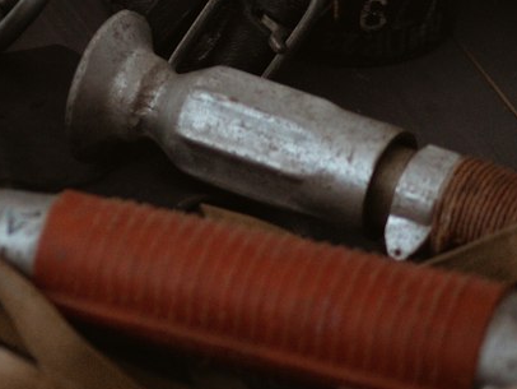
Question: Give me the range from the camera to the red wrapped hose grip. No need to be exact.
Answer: 1.2 meters.

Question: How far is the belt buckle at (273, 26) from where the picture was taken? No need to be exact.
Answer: 1.4 meters.

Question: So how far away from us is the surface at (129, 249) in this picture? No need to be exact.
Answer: 1.2 meters.

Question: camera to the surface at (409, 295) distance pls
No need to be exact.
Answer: 1.2 meters.

